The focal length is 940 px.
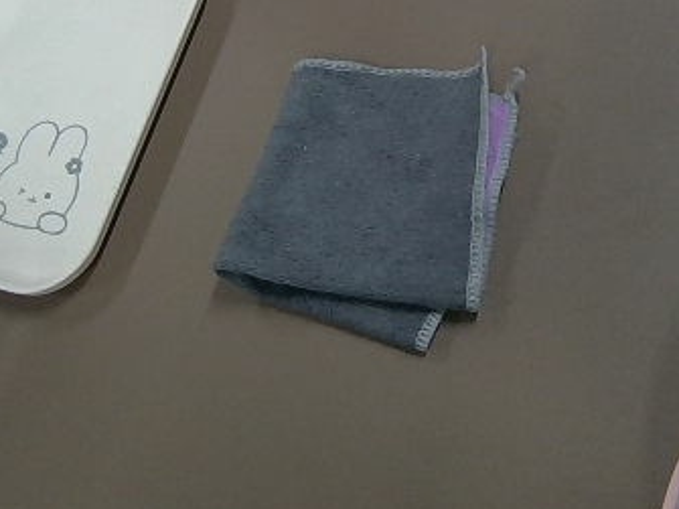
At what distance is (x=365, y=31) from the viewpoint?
0.494 metres

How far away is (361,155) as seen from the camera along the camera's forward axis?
1.501 feet

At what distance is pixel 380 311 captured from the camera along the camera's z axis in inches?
16.98

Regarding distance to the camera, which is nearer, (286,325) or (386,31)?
(286,325)

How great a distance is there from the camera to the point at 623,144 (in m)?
0.429

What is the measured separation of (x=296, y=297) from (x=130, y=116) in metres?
0.152

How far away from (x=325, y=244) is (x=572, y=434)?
141 millimetres

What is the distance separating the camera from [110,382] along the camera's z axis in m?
0.468

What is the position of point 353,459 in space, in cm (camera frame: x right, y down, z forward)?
(0.7, 8.9, 41.8)

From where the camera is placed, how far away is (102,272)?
1.611 feet

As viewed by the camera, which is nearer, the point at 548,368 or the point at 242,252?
the point at 548,368

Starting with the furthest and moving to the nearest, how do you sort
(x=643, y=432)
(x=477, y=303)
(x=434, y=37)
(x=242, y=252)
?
(x=434, y=37), (x=242, y=252), (x=477, y=303), (x=643, y=432)

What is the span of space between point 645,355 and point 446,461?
9.6 cm

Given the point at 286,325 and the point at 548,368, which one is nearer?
the point at 548,368

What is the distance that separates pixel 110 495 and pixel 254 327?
99 millimetres

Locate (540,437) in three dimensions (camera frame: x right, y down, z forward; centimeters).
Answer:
(8.5, 7.7, 39.7)

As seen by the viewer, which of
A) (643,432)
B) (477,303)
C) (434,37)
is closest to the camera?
(643,432)

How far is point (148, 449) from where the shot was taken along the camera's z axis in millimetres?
450

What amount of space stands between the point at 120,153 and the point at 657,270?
0.936ft

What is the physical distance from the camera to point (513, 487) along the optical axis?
0.393m

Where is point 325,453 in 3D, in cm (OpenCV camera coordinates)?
(-0.6, 8.7, 42.3)

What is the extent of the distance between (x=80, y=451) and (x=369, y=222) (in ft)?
0.569

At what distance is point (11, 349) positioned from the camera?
19.34 inches
